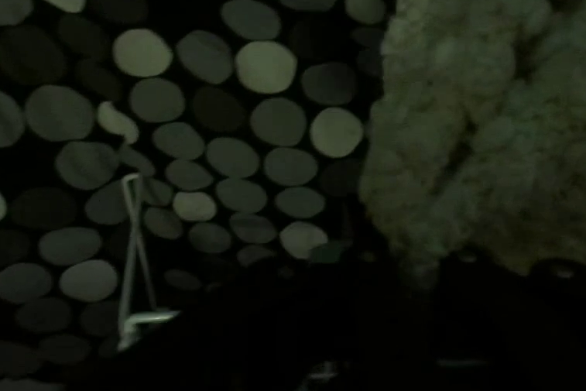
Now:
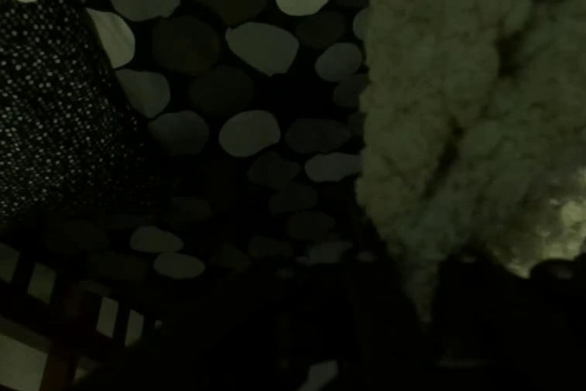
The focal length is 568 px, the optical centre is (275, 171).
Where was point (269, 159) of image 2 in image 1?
out of view
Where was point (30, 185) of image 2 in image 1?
out of view
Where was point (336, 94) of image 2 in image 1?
[20, 317]
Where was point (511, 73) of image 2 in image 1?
moved
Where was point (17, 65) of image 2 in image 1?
out of view
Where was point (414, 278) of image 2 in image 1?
on the gripper
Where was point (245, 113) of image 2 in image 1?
out of view
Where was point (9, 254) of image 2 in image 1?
out of view
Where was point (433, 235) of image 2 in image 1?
on the gripper
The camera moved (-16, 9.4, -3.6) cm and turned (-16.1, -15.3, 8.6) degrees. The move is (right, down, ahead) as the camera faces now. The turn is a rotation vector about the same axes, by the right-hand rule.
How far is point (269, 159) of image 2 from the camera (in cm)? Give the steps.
Match in image 1: out of view, so can't triangulate
Estimated depth: about 80.4 cm
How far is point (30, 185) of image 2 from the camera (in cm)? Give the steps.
Match in image 1: out of view, so can't triangulate
Estimated depth: about 66.6 cm
